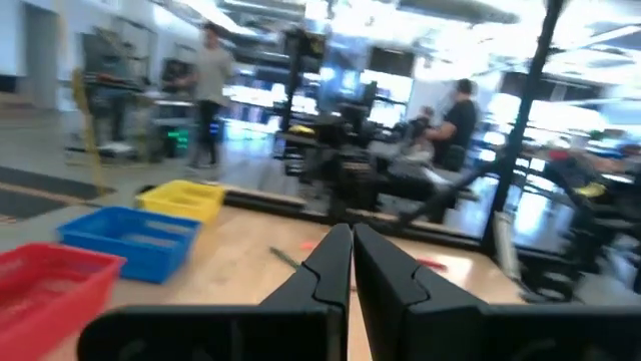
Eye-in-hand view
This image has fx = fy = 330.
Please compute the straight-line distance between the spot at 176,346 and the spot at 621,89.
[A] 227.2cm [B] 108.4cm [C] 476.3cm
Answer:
C
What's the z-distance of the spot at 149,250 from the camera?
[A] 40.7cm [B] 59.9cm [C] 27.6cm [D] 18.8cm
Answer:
A
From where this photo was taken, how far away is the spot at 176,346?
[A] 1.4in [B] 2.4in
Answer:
A
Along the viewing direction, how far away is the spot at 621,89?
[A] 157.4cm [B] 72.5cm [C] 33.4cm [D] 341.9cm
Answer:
D
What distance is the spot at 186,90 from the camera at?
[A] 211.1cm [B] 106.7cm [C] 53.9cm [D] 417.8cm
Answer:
D
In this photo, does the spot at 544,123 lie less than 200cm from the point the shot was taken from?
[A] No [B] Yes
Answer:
A
